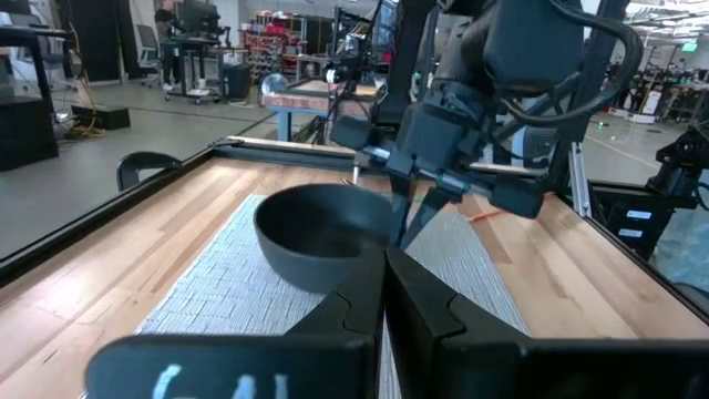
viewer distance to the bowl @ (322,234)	16.3 inches
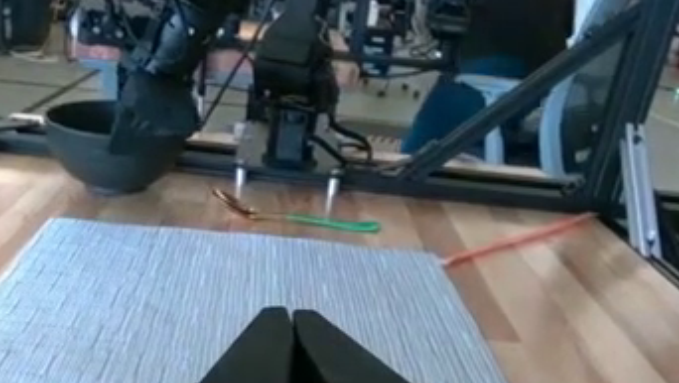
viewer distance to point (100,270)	19.6 inches
